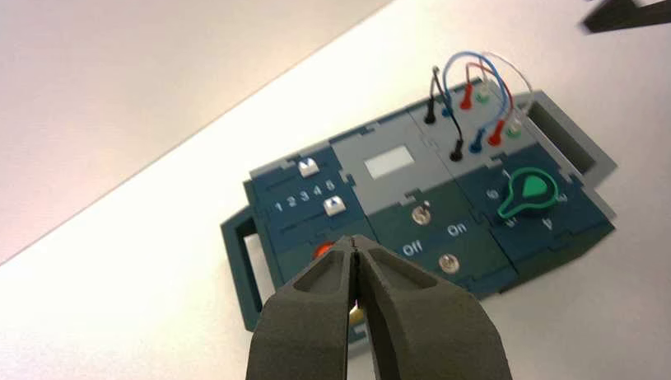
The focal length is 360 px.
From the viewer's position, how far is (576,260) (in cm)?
39.5

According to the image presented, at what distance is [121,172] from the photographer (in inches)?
20.30

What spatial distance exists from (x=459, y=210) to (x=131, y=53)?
41.8 centimetres

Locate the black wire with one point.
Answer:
(448,109)

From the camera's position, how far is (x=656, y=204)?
41.2 cm

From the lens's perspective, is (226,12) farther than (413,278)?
Yes

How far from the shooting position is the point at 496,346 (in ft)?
0.232

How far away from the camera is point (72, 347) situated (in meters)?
0.421

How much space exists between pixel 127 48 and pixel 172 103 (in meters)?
0.096

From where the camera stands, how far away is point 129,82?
0.442 m

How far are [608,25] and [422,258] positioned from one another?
222mm

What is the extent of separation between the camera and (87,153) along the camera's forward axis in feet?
1.529

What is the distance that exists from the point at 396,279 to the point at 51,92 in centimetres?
47.2

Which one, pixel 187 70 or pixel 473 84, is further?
pixel 187 70

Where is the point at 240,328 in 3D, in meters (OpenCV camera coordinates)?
(-0.108, 0.159, 0.406)

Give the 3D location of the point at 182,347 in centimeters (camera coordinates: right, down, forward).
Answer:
(-17.6, 18.1, 40.4)

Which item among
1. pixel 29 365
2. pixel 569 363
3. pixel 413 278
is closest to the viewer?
pixel 413 278

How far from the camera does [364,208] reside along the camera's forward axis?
370 mm
